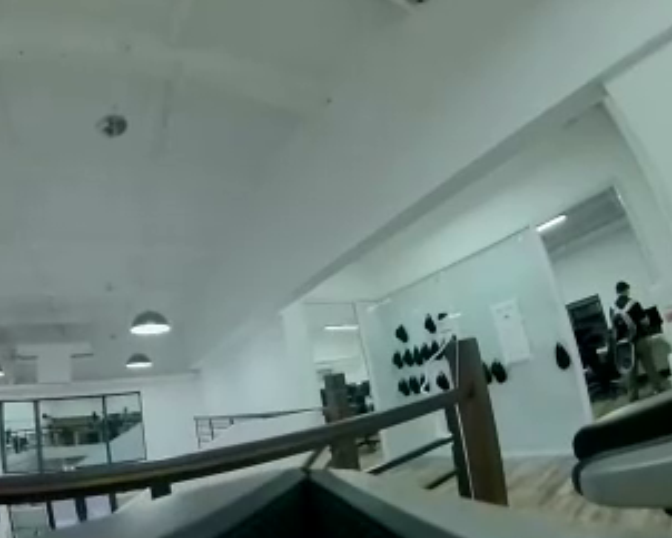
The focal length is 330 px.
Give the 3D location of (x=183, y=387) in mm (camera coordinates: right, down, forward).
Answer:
(-3071, 2390, 6067)

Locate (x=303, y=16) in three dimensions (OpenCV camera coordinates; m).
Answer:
(-0.209, -1.951, 2.283)

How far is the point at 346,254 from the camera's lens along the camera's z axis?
8.780 ft

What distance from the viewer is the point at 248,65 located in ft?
8.315

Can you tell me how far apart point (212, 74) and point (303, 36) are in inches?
31.39

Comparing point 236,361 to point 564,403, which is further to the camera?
point 236,361

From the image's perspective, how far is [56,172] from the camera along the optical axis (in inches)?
103.99

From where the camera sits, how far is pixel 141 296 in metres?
4.981

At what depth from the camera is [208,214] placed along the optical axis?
13.118ft

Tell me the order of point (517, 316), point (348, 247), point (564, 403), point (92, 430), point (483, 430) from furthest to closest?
point (92, 430) → point (517, 316) → point (564, 403) → point (348, 247) → point (483, 430)

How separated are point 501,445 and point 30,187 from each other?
233.25 inches

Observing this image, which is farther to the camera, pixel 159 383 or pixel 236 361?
pixel 159 383

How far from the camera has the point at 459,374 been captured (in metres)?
1.791

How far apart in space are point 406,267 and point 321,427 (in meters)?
3.837

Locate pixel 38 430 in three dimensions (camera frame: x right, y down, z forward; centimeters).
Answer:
(-542.5, 287.2, 433.9)

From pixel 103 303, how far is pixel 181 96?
3.916 meters

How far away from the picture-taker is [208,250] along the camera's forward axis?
4.602 m

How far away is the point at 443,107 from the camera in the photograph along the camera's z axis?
196.9 centimetres

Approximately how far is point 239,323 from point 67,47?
3.450 m

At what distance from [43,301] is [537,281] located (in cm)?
676.9

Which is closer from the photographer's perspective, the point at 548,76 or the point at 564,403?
the point at 548,76

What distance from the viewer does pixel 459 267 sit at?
4.162 metres

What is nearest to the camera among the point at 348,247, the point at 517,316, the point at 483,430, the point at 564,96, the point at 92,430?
the point at 564,96
